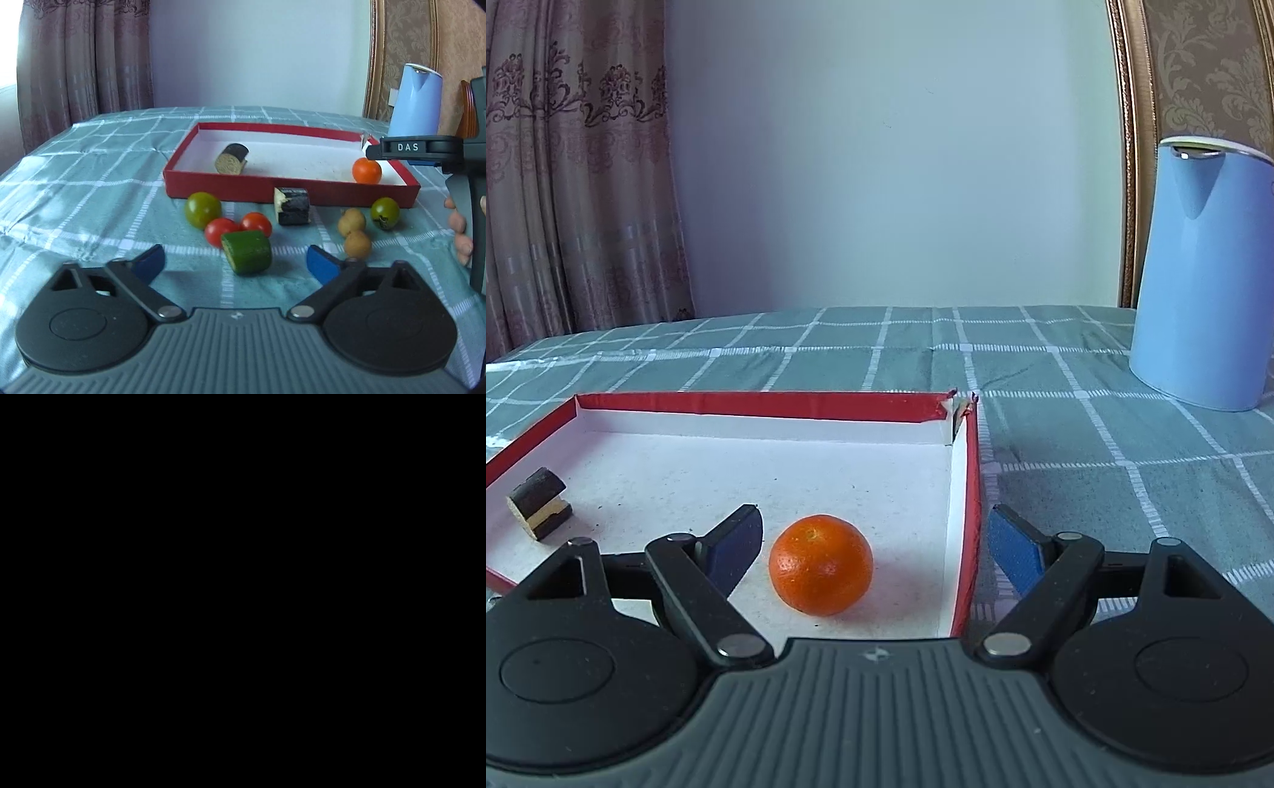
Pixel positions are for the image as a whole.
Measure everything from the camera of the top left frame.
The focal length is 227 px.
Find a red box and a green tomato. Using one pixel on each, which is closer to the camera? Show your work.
Red box: pixel (243, 189), depth ≈ 22.8 cm
Green tomato: pixel (203, 210), depth ≈ 19.1 cm
Compare the depths: 19.1 < 22.8
Closer: green tomato
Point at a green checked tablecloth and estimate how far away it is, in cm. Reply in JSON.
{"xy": [91, 169], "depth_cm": 29.8}
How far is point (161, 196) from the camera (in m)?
0.25
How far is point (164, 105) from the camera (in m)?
1.28
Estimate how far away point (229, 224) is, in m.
0.18
